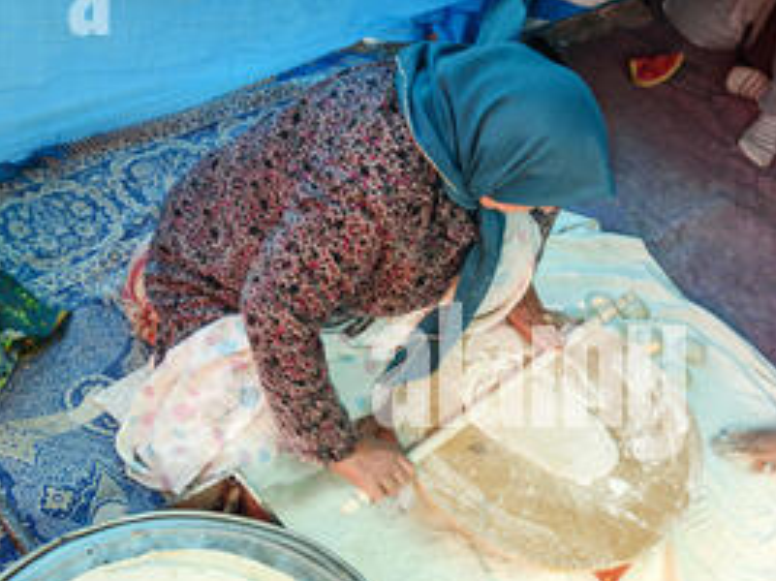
(1) Range to point column 225, row 373 (cm)? Roughly is fine.
Solution: 165
(2) How far away from the viewer does the metal bowl sit (cm)? Roughly is fine.
Solution: 126
(3) Tell me the distance between the camera and the woman in blue headscarf at column 373, row 225. [cm] Roughly is fine.
Solution: 147
(4) Estimate how far from the lens point column 289, row 315 is. [cm] Roughly is fine.
Solution: 146
(5) How far are the metal bowl at column 152, row 535 and the woman in blue headscarf at column 373, row 225 from each other (cm)? Roughly is fine.
Solution: 51
(6) how far away is point column 489, row 489 from the camera in this shot
[cm] Roughly is fine.
Solution: 164
